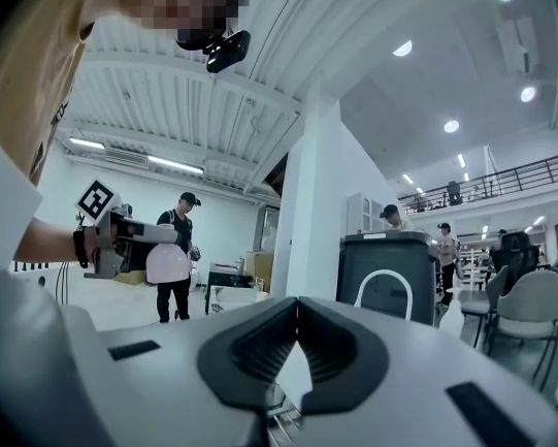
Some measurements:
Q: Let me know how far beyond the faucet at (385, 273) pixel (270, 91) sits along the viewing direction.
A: roughly 0.94 m
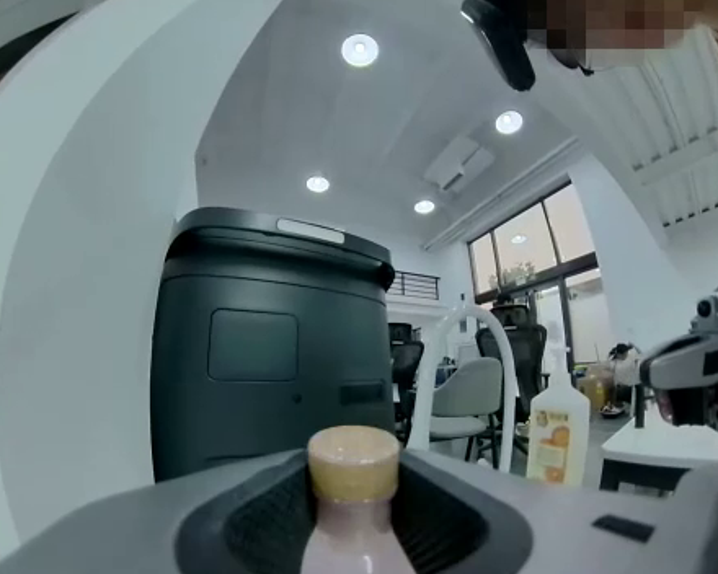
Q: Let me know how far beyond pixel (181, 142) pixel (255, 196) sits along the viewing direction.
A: roughly 4.84 m
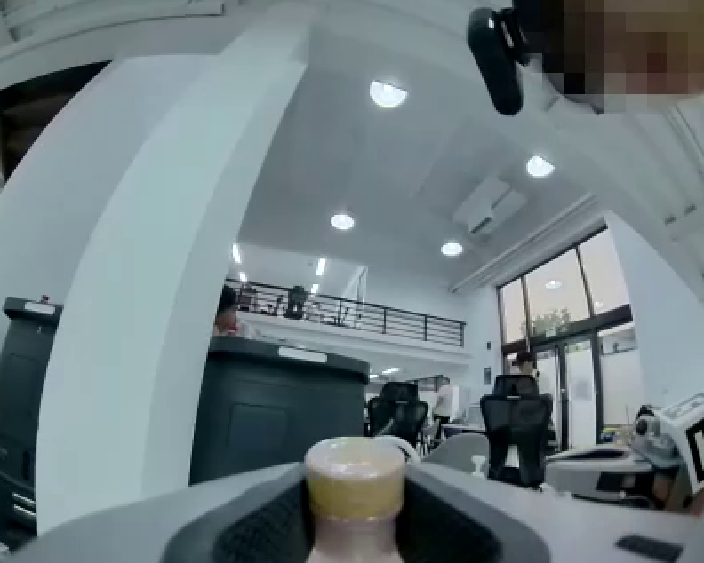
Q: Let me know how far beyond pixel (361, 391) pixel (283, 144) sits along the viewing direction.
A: roughly 3.54 m
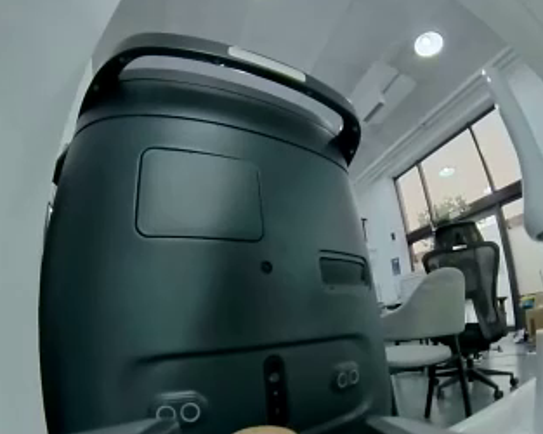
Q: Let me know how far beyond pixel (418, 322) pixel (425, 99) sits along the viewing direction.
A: roughly 3.89 m
